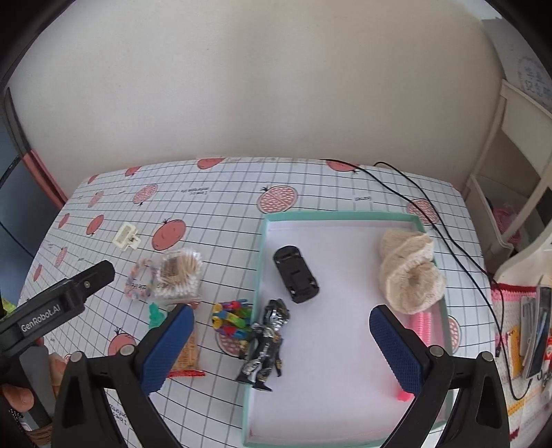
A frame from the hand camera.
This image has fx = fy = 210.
- With fingers that open to 5cm, is the black toy car narrow enough for the gripper to close around it?
a: No b: Yes
- b
- Is the cream scrunchie on the right-hand or left-hand side of the black toy car in this picture?
a: right b: left
- a
- Should the teal-rimmed white box seen at 413,220 be moved right or left so that it lands in the horizontal middle of the photo?
a: left b: right
- a
